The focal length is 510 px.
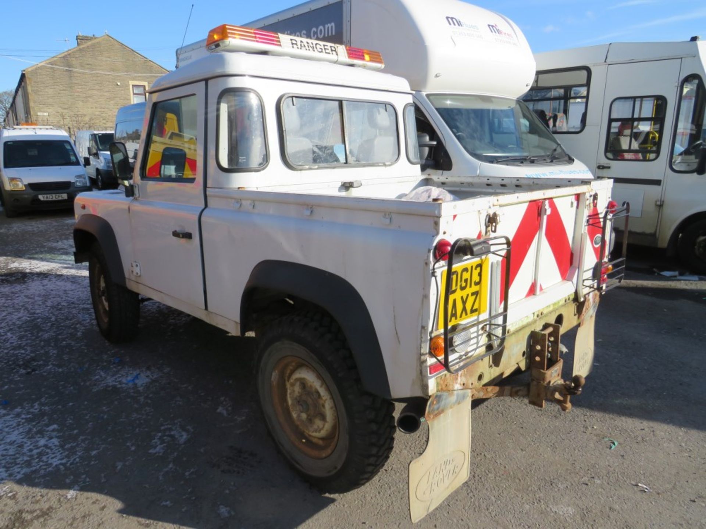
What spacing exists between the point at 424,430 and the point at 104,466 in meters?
1.98

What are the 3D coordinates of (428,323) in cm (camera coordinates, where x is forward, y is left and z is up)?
(205, -30, -24)

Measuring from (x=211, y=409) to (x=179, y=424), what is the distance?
0.83 feet

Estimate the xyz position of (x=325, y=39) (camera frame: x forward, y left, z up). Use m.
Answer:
(6.65, 0.35, 2.92)

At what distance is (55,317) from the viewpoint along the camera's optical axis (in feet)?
18.3

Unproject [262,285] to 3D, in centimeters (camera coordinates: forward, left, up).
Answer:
(274, 48, -12)

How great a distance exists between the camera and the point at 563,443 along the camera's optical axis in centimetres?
319

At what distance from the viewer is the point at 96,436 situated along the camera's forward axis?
3.31 m

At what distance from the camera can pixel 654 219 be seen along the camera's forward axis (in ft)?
23.7

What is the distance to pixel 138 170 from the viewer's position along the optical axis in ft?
13.0

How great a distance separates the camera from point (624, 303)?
5785mm

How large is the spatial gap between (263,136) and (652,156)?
20.7 ft

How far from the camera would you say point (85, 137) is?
20844mm

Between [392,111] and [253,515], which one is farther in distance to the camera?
[392,111]

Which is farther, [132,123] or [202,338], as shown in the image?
[132,123]

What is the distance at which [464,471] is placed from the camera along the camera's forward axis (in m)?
2.42

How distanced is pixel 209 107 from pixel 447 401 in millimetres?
2227

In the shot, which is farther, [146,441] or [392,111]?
[392,111]

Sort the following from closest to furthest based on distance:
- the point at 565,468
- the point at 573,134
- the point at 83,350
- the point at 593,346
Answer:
1. the point at 565,468
2. the point at 593,346
3. the point at 83,350
4. the point at 573,134

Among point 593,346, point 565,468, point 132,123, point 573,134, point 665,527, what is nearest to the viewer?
point 665,527

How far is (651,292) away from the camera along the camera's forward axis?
6180mm

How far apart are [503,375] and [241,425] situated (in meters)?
1.79

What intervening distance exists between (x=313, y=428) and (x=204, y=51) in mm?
6934
